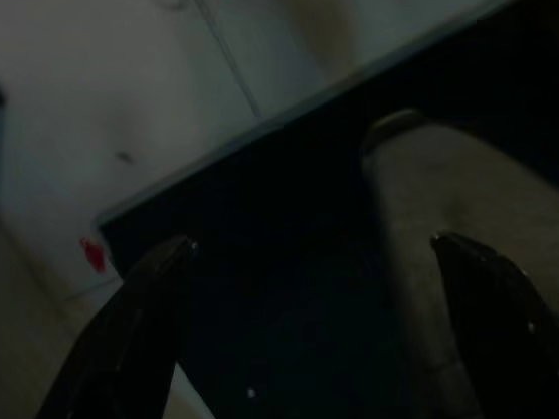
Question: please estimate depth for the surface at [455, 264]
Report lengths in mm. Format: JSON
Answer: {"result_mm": 97}

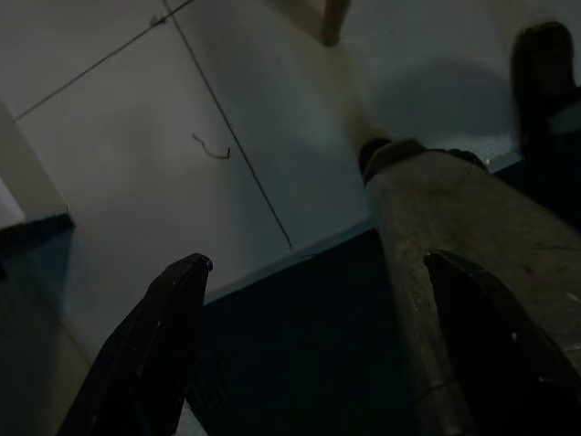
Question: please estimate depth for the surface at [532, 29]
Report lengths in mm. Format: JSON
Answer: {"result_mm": 531}

